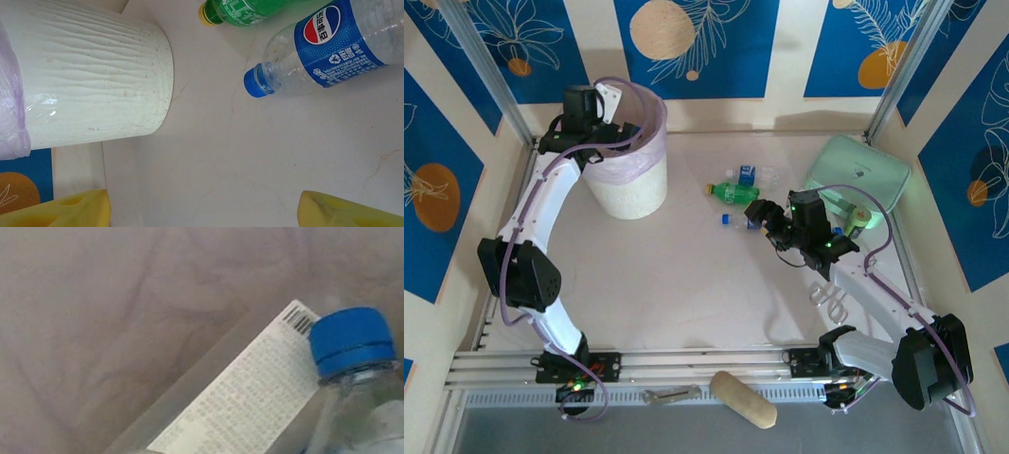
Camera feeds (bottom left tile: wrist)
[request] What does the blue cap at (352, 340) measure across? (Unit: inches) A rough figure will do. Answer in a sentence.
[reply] The physical width of the blue cap at (352, 340) comes out to 1 in.
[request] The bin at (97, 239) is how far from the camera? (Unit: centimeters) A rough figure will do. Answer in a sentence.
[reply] Relative to the camera, the bin at (97, 239) sits at a depth of 21 cm.
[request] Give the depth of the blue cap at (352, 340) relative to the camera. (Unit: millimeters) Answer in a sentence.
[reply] From the viewpoint of this photo, the blue cap at (352, 340) is 181 mm away.
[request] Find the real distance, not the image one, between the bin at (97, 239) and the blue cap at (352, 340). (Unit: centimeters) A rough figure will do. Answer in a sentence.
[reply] The segment joining the bin at (97, 239) and the blue cap at (352, 340) has a length of 11 cm.
